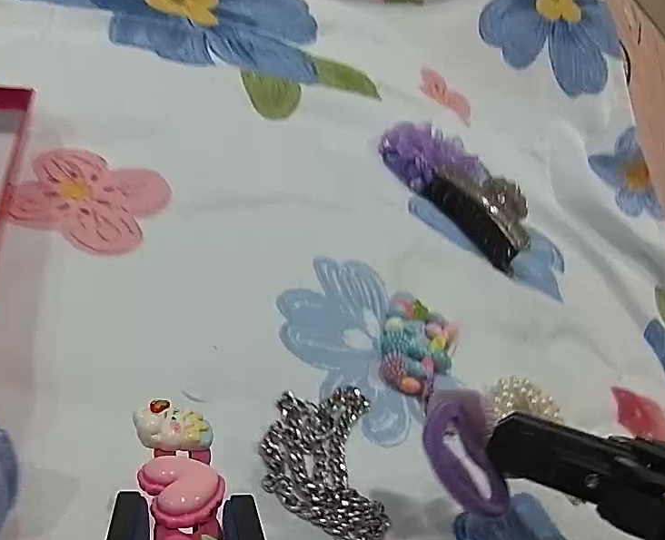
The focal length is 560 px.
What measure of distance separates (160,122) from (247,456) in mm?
212

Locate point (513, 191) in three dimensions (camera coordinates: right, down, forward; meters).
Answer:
(0.142, -0.064, 0.417)

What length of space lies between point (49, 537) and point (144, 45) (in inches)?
13.71

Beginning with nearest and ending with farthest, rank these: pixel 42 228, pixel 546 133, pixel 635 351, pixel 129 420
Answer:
pixel 129 420, pixel 42 228, pixel 635 351, pixel 546 133

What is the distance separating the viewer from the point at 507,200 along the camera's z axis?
0.418 meters

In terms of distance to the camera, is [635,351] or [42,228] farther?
[635,351]

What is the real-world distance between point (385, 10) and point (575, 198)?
31.3 centimetres

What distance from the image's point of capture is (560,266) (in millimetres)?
469

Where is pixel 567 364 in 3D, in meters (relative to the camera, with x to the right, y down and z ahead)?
(0.164, 0.056, 0.359)

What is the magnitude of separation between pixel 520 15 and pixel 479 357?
0.571 meters

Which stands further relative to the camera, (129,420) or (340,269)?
(340,269)

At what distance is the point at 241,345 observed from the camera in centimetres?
23.4

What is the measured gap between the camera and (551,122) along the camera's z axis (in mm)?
689

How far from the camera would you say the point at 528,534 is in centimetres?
20.8

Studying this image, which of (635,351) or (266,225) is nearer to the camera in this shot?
(266,225)

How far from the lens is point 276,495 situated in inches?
7.49

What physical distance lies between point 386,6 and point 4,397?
0.616 m

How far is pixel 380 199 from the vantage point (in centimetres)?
38.1

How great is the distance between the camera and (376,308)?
0.295m

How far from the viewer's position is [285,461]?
0.664ft

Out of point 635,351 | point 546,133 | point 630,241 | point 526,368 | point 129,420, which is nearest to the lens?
point 129,420

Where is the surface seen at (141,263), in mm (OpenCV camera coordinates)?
(-84, -4, 240)

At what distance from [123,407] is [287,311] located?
0.097 metres
